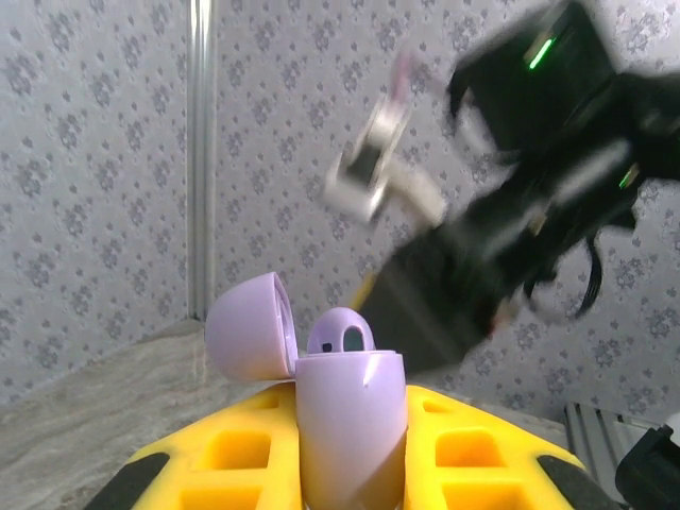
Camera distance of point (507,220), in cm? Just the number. 20.9
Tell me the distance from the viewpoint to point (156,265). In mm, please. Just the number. 807
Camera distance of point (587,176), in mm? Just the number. 208
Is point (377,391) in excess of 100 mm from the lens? No
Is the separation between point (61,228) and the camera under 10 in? No
